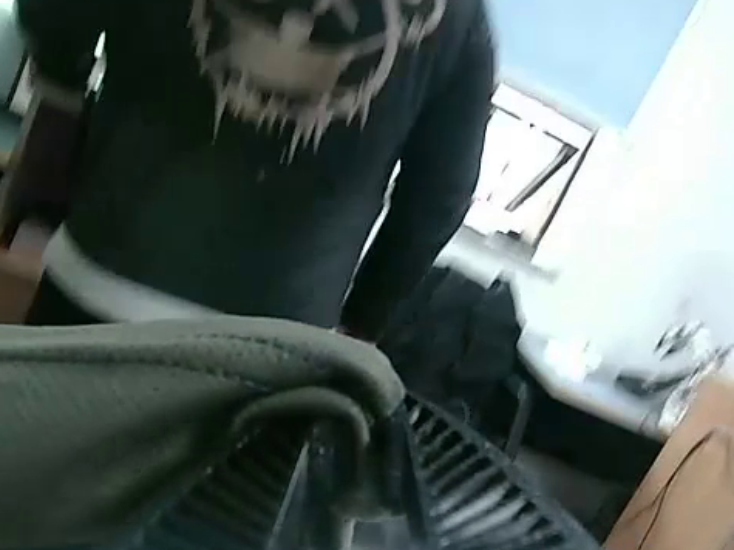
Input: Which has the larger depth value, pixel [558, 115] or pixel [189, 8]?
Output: Pixel [558, 115].
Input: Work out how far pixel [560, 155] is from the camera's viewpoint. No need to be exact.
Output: 2.5 m.
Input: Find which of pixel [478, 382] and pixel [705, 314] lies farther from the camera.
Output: Pixel [705, 314].
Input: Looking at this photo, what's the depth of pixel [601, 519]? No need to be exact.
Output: 2.4 m.
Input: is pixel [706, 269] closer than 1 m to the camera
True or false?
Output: False.
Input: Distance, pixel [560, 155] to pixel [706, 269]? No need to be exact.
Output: 0.7 m.
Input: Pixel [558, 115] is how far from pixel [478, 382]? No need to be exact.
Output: 1.0 m.
